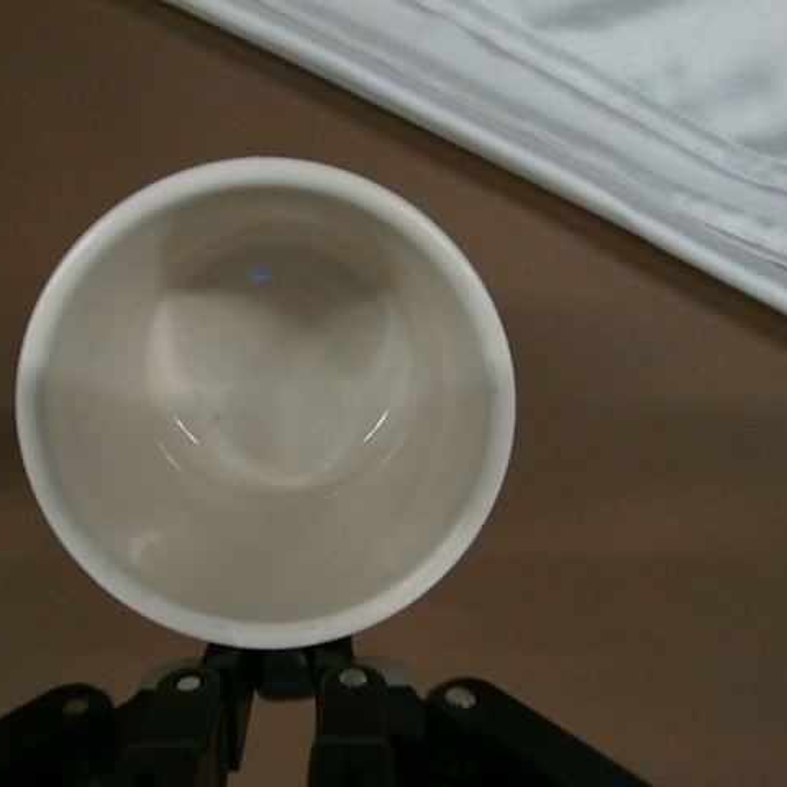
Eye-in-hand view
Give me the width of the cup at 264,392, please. The estimated width of the cup at 264,392 is 0.105 m.
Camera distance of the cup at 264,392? The camera sees the cup at 264,392 at a depth of 0.203 m.
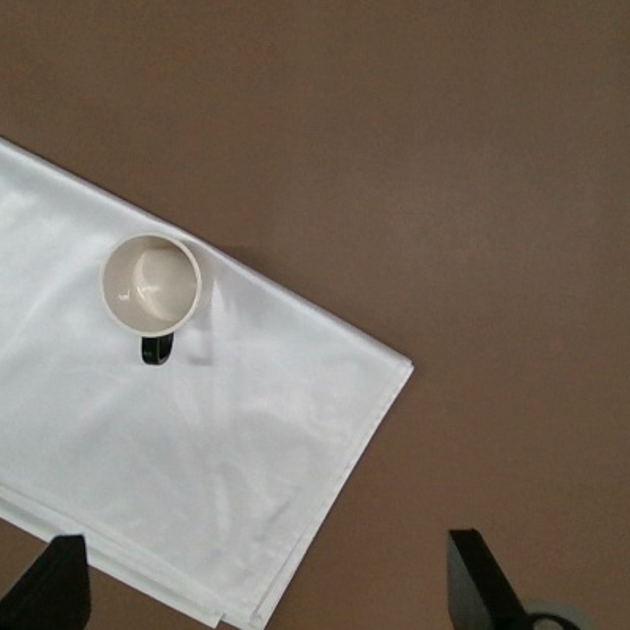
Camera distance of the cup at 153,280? The camera sees the cup at 153,280 at a depth of 0.630 m.
